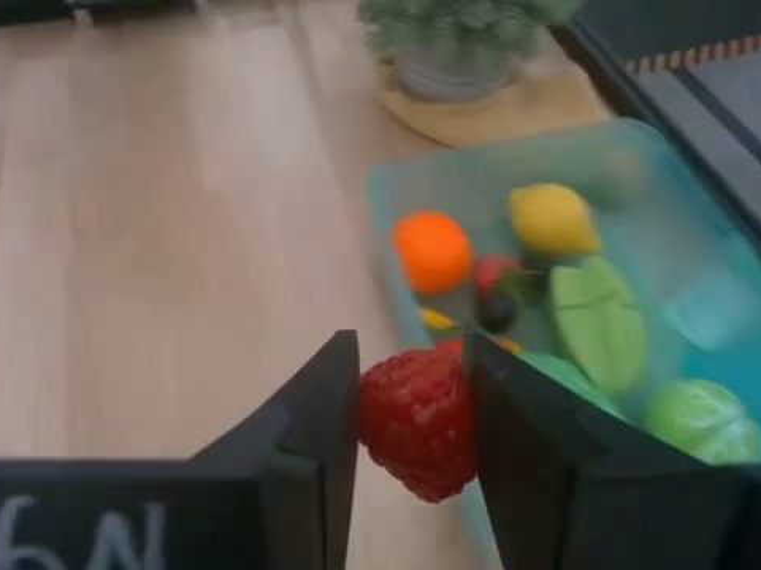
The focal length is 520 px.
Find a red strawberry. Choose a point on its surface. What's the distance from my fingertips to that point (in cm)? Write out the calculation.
Where the fingertips would meet: at (407, 368), depth ≈ 10.9 cm
Red strawberry: at (414, 401), depth ≈ 9.2 cm
Ahead = object depth − fingertip depth = 9.2 − 10.9 = -1.7 cm
Right of the fingertips ≈ 0.0 cm
Down from the fingertips ≈ 0.3 cm
Distance = √(ahead² + right² + down²) = √((-1.7)² + 0.0² + 0.3²) = 1.7 cm
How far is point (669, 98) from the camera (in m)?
1.900
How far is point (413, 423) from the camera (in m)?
0.091
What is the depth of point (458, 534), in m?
0.259
